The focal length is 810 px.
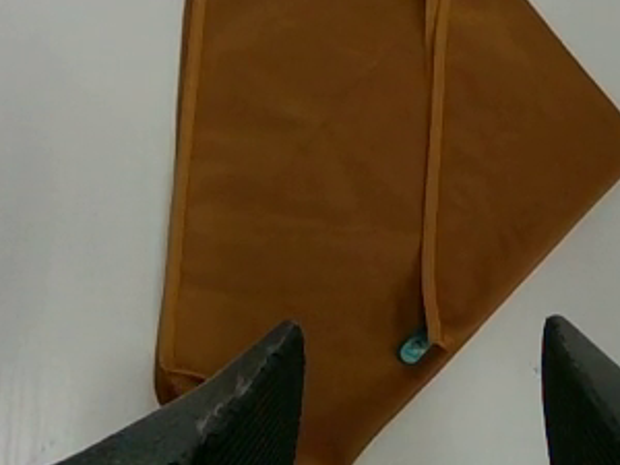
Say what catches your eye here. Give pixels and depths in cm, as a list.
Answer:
- knife (414, 348): 47.1 cm

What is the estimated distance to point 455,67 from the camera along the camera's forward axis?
0.526 meters

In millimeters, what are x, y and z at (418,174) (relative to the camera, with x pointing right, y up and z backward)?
(68, 36, -502)

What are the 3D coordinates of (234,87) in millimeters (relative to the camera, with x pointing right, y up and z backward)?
(-43, 86, -489)

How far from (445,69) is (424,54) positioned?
0.016 metres

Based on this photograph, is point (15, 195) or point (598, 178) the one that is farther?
point (598, 178)

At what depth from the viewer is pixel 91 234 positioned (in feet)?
1.487

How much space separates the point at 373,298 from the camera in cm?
47.5

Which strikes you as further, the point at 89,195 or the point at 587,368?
the point at 89,195

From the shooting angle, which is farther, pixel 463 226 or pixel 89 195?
pixel 463 226

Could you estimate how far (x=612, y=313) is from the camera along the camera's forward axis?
1.679ft

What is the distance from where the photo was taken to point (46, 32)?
0.474 meters

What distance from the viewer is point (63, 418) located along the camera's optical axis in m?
0.428

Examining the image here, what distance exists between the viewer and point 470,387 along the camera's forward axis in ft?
1.571

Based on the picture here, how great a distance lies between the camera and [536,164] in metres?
0.522

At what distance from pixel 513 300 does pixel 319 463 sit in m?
0.158

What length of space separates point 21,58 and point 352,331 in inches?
9.33

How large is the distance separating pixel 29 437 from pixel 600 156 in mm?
386
